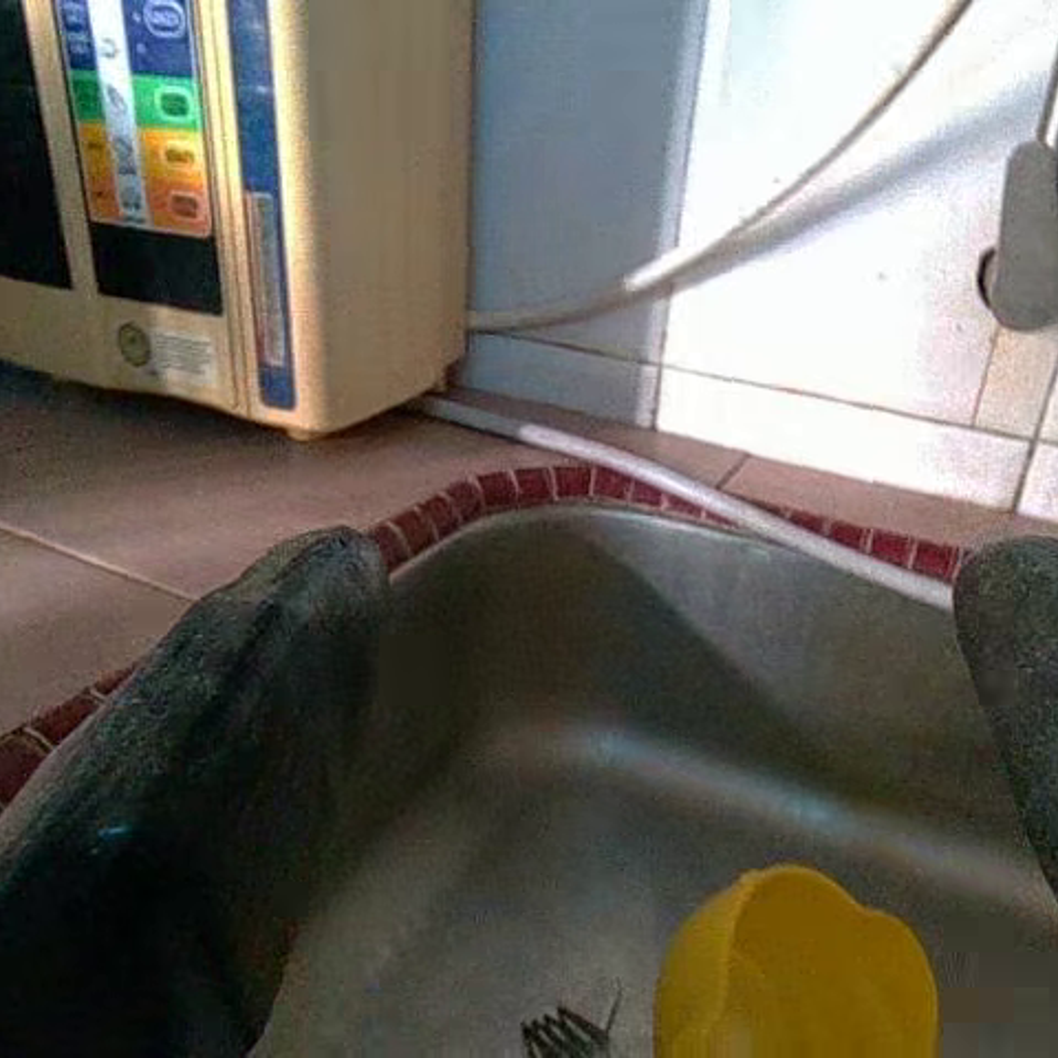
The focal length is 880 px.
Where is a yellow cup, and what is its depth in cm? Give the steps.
Location: (779, 968)
Opposite edges: (664, 962), (926, 962)
Apparent span = 926 - 664 = 262 px
True span ~ 9.5 cm
Depth = focal length * true span / apparent span = 880 * 9.5 / 262 = 31.9 cm
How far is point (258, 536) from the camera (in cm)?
33.5
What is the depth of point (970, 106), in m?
0.383
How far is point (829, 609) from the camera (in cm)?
39.3
